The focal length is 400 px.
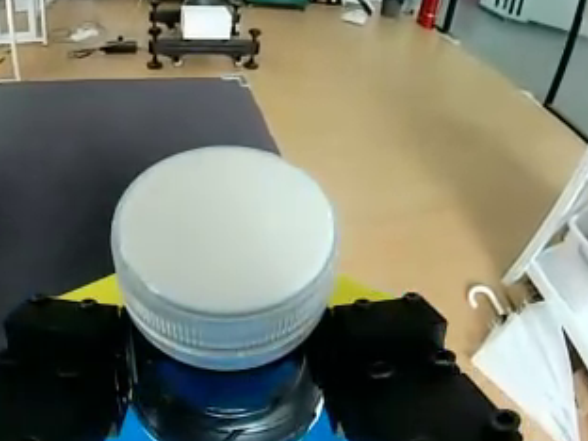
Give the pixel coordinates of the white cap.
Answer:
(223, 253)

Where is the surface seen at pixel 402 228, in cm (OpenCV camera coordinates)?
(43.2, 4.6, 156.5)

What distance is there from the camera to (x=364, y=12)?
348.4 cm

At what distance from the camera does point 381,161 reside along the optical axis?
1862mm

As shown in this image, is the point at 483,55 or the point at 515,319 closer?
the point at 515,319

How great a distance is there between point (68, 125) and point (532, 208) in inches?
79.51

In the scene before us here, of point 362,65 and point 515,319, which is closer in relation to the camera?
point 515,319

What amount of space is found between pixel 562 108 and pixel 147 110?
3.235m

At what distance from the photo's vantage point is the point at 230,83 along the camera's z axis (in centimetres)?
57.0

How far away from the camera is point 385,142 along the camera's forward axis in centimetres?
198.8

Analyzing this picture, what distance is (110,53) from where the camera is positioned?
216.8cm

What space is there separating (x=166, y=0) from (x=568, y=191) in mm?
3211

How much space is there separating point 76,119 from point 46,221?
178 mm

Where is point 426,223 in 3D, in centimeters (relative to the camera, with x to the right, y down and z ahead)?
(55.1, 3.1, 160.4)

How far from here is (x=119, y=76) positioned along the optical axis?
78.34 inches

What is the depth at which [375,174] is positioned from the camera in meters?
1.786

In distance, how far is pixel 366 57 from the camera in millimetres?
2751

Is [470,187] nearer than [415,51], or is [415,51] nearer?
[470,187]
